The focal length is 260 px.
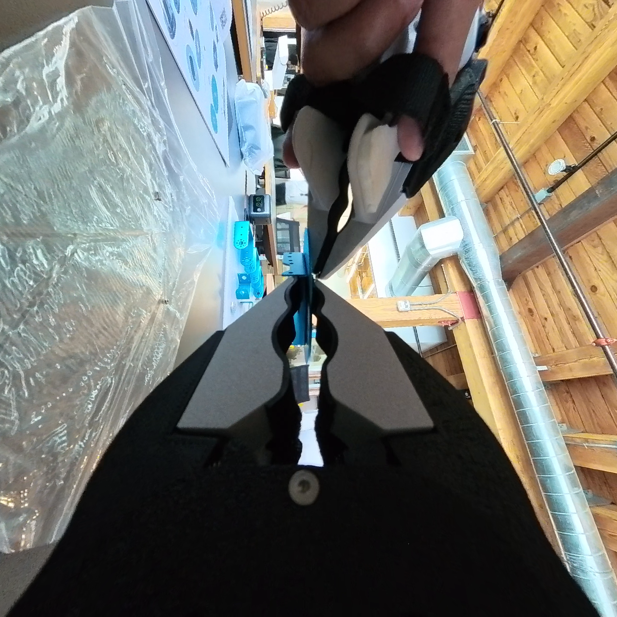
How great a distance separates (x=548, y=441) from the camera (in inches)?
81.11

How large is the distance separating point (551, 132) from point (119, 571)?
12.485 feet

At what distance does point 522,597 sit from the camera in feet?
0.124

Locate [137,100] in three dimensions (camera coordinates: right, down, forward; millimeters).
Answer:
(-120, -145, 182)

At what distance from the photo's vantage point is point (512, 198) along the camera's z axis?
2987 millimetres

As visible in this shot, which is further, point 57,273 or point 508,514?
point 57,273

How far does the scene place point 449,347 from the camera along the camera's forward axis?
14.053 ft

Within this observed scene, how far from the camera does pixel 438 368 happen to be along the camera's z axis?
4632mm

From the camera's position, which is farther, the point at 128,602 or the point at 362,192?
the point at 362,192

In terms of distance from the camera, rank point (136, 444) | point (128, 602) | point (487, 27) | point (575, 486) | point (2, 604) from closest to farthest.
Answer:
point (128, 602), point (136, 444), point (2, 604), point (487, 27), point (575, 486)

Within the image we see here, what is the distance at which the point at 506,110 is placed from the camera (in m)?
3.003

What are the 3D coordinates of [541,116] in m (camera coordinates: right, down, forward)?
(2.095, -1.722, 2.345)

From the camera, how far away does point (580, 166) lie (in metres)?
2.242

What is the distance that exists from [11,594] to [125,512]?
0.098 metres

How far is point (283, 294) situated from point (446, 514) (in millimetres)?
89

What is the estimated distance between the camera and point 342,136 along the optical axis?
141 mm

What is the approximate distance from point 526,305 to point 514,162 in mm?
1493

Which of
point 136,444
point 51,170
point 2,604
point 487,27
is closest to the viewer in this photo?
point 136,444

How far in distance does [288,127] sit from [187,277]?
0.171 m

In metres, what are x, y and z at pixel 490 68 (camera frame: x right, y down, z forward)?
(2.104, -2.777, 3.016)

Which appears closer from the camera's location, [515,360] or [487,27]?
[487,27]

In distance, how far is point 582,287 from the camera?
7.571ft

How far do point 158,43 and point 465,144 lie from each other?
3.872 meters
